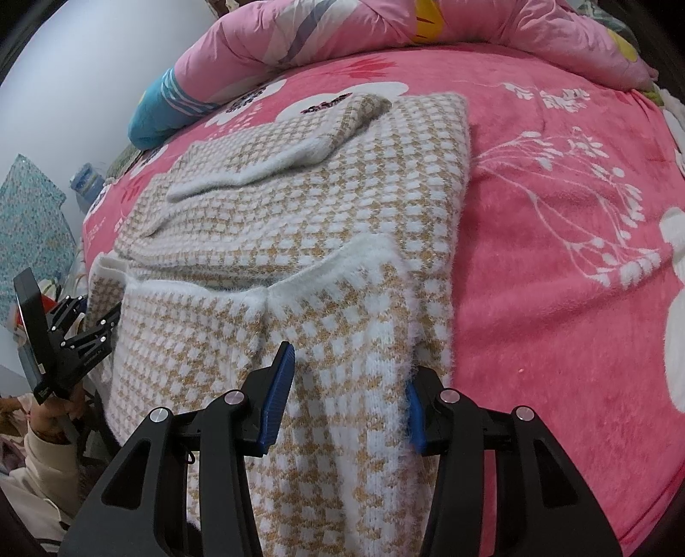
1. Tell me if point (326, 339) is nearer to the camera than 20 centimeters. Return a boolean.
True
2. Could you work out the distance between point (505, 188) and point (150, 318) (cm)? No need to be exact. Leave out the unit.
30
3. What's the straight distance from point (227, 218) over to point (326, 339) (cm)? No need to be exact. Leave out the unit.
14
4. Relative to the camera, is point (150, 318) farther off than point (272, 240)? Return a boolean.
True
